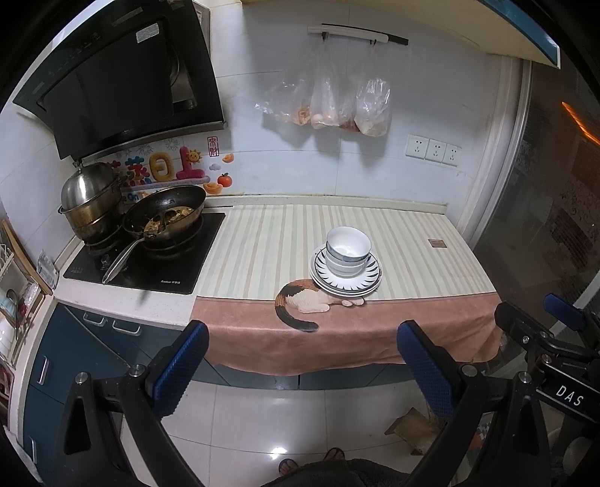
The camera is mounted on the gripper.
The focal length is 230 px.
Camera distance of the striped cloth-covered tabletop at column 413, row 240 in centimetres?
78.9
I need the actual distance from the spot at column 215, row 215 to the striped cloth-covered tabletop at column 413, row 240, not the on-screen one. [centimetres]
77.7
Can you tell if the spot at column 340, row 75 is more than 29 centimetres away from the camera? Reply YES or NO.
YES
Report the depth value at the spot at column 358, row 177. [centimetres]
85.9
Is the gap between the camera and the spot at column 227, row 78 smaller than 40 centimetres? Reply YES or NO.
NO
